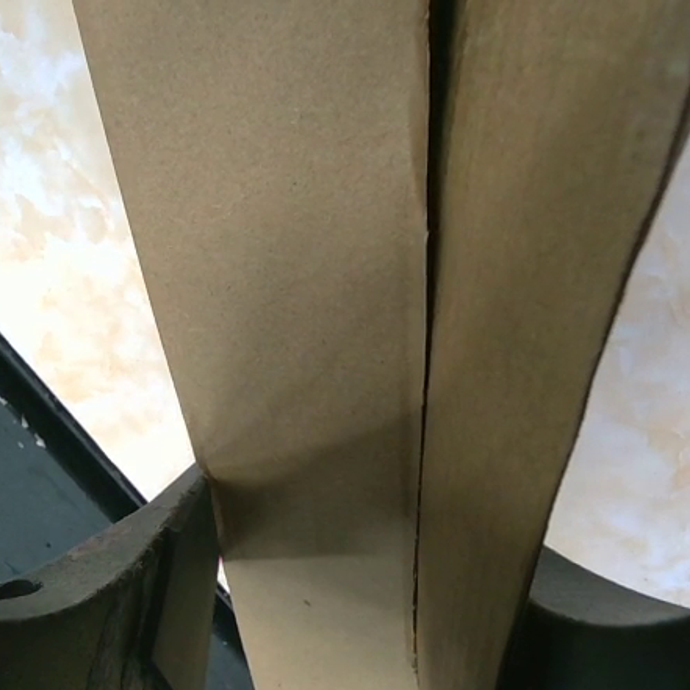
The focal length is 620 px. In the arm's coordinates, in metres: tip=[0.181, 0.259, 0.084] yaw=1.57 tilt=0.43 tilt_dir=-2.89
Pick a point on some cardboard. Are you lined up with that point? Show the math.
Cardboard: at (265, 121)
Spot straight below the gripper: (321, 463)
Offset right in the image ≈ -0.002 m
Offset up in the image ≈ 0.079 m
Image right, in the arm's axes = (cos(yaw), sin(yaw)) = (cos(1.57), sin(1.57)) = (0.001, 1.000)
Image up, in the arm's axes = (-sin(yaw), cos(yaw)) = (-1.000, 0.001)
Move = offset right × image right + offset up × image up = -0.002 × (0.001, 1.000) + 0.079 × (-1.000, 0.001) = (-0.079, -0.002) m
Goal = tip + move = (0.181, 0.259) + (-0.079, -0.002) = (0.102, 0.257) m
Length of the move = √((-0.079)² + (-0.002)²) = 0.079 m
Lined up (within 0.02 m)? 0.079 ≥ 0.02, so no
